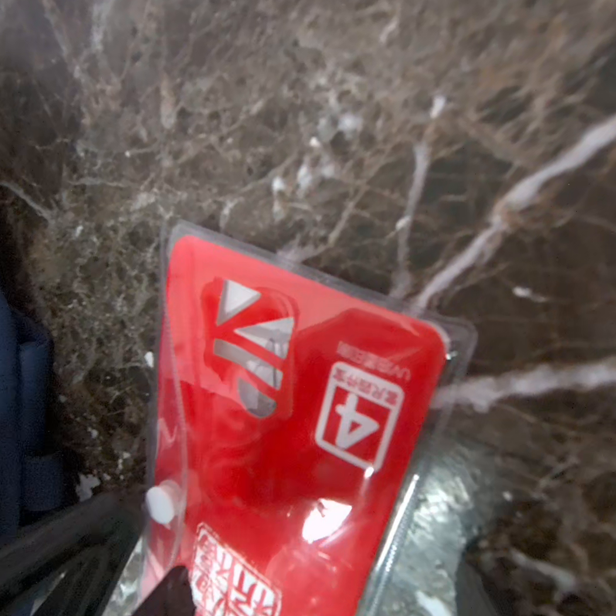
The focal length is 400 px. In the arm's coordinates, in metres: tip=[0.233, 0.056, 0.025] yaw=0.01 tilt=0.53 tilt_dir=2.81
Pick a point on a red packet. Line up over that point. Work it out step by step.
Red packet: pixel (299, 374)
Spot straight below the gripper: (337, 527)
Gap right in the picture ≈ -0.012 m
Gap up in the picture ≈ 0.038 m
Picture right, in the arm's axes = (cos(yaw), sin(yaw)) = (cos(0.01), sin(0.01)) = (1.000, 0.010)
Picture up, in the arm's axes = (-sin(yaw), cos(yaw)) = (-0.010, 1.000)
Move = gap right · picture right + gap up · picture up = -0.012 · (1.000, 0.010) + 0.038 · (-0.010, 1.000) = (-0.012, 0.038) m
New position = tip + move = (0.233, 0.056) + (-0.012, 0.038) = (0.221, 0.094) m
Distance to move = √((-0.012)² + 0.038²) = 0.040 m
Lined up before the move (within 0.02 m)? 0.040 ≥ 0.02, so no
